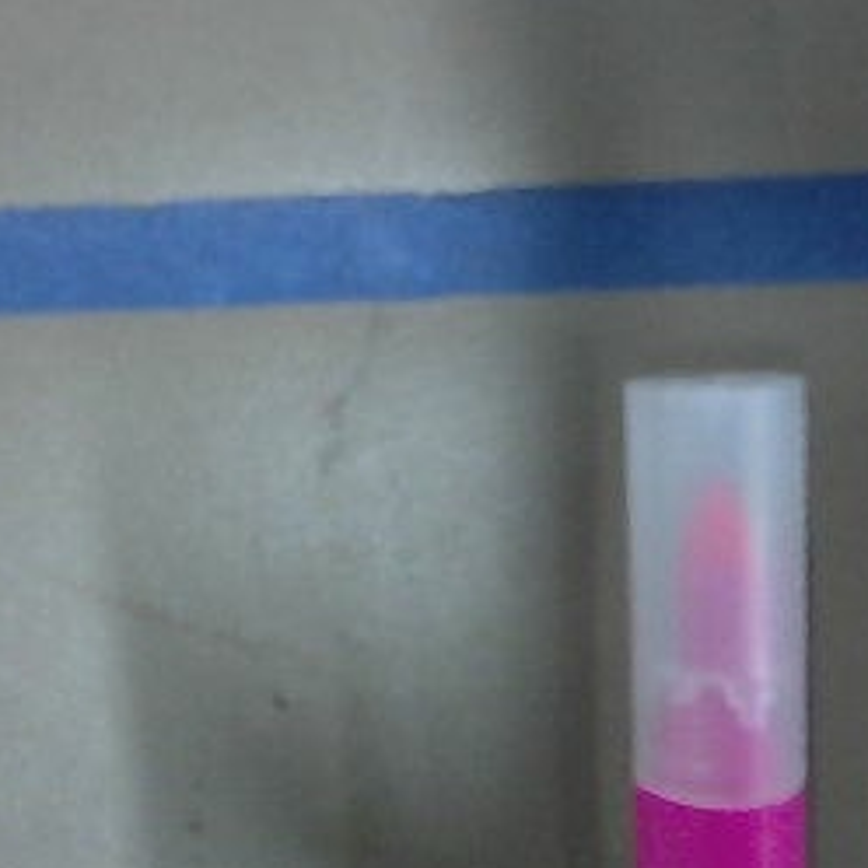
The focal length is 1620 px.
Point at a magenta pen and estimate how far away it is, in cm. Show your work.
Location: (715, 442)
Edge pixels: (637, 856), (802, 855)
Size in pixels = sqrt((802 - 637)**2 + (856 - 855)**2) = 165 px
Physical size ~ 1.5 cm
Distance from the camera = focal length * physical size / size in pixels = 1620 * 1.5 / 165 = 14.7 cm
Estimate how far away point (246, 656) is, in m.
0.16
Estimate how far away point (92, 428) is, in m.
0.16
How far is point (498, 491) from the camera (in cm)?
15.8
